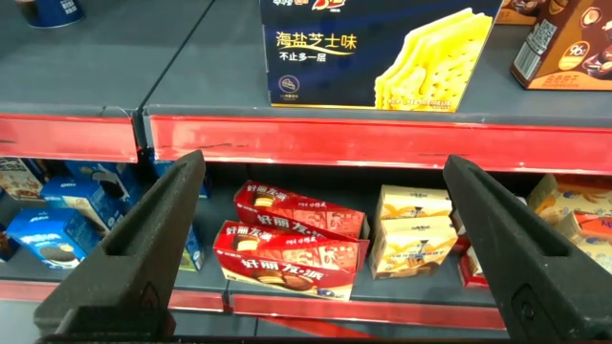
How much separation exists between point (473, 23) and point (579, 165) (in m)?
0.170

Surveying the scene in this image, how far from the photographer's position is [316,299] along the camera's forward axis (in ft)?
1.858

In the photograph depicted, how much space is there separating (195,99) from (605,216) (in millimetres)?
641

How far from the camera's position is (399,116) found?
265 millimetres

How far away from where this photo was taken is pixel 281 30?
0.221m

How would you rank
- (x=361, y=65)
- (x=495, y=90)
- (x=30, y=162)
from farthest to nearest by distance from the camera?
(x=30, y=162) > (x=495, y=90) > (x=361, y=65)

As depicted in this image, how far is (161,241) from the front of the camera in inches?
3.28

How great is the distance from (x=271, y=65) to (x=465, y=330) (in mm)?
636

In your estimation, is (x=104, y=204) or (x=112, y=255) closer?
(x=112, y=255)

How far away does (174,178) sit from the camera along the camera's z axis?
101 millimetres

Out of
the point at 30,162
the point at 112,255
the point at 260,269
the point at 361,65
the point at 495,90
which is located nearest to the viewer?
the point at 112,255

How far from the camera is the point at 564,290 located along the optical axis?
6.7 cm

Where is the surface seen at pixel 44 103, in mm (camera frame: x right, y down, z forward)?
(-239, -62, 284)

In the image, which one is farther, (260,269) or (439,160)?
(260,269)

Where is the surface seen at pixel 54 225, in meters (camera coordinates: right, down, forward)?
(-0.418, 0.090, 0.515)

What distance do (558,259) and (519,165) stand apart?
240 millimetres

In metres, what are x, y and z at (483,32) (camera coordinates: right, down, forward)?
(0.126, -0.098, 0.217)

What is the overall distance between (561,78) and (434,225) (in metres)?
0.299

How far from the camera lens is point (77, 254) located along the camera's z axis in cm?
56.1

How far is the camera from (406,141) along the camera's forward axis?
27.1 cm

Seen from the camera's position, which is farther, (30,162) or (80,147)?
(30,162)

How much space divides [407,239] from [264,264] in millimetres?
241

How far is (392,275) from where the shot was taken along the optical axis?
575mm
